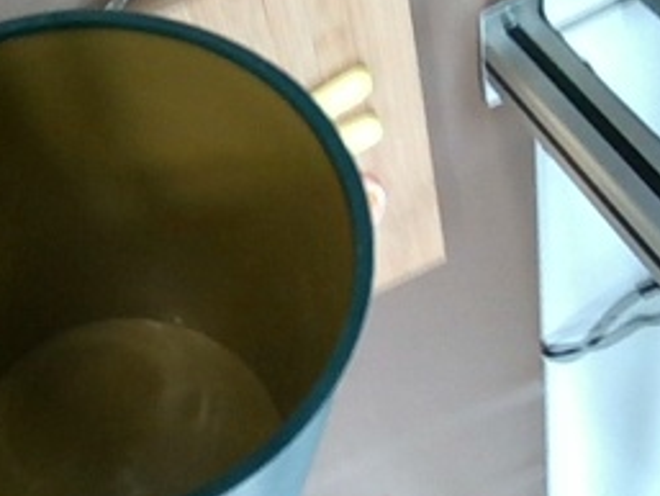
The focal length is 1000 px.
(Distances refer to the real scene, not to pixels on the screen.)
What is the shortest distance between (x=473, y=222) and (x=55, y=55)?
68.2 centimetres

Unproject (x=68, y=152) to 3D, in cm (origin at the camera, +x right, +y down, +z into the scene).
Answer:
(-4.7, -1.7, 17.5)

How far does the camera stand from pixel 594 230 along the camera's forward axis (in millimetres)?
906

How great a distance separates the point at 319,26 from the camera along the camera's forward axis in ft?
1.959

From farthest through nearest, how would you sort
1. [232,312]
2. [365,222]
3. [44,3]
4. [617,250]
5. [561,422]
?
1. [561,422]
2. [617,250]
3. [44,3]
4. [232,312]
5. [365,222]

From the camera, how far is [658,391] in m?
1.211

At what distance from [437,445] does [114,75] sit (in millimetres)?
961

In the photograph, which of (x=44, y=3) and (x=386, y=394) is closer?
(x=44, y=3)

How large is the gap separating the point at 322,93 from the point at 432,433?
527 mm

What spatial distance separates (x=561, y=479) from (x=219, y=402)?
3.730ft

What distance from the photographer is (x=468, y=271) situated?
0.866 metres

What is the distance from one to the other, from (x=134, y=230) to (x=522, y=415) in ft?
3.169

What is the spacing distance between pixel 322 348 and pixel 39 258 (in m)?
0.062

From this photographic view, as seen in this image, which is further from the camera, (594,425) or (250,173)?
(594,425)

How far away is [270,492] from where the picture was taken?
0.437 ft

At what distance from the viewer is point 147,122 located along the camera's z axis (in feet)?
0.557

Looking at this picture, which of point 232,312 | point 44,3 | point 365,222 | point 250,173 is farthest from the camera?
point 44,3

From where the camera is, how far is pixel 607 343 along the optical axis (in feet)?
3.505

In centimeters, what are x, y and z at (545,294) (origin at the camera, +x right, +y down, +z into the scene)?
(19.5, 4.4, 94.8)

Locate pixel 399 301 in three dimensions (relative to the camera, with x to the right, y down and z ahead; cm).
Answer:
(5.7, 4.7, 85.8)

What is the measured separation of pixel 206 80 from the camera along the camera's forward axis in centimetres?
15.8

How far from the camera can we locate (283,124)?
0.154m

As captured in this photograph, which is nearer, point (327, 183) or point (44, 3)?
point (327, 183)
